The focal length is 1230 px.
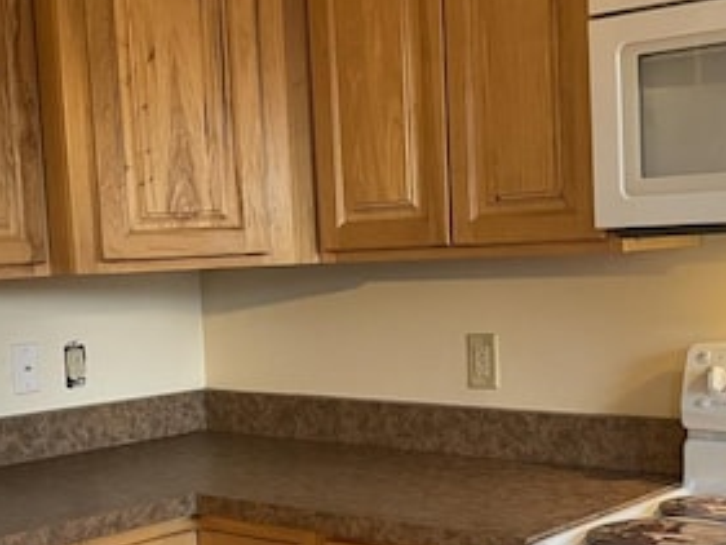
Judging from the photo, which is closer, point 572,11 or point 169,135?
point 572,11

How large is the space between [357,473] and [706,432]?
687 mm

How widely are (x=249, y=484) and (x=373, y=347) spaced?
21.8 inches

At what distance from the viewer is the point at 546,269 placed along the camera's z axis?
250 centimetres

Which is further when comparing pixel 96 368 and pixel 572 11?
pixel 96 368

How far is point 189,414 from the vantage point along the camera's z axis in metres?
3.12

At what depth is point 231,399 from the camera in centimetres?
310

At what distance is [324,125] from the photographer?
8.27 feet

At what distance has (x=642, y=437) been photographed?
233cm

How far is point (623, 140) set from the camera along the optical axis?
6.54 feet

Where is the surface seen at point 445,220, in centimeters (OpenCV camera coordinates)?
(15, -9, 231)

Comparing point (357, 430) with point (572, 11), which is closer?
point (572, 11)

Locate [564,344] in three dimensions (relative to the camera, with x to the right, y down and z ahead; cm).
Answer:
(40, 15, 247)

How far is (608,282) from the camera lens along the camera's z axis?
240 cm

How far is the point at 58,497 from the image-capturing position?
7.57 feet

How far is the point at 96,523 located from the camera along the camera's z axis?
7.00ft

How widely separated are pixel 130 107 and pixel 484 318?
0.84 metres

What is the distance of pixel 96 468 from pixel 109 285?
20.3 inches

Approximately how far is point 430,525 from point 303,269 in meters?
1.08

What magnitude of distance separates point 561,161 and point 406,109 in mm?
359

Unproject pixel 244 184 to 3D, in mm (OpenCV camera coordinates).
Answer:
(-241, -176, 2515)
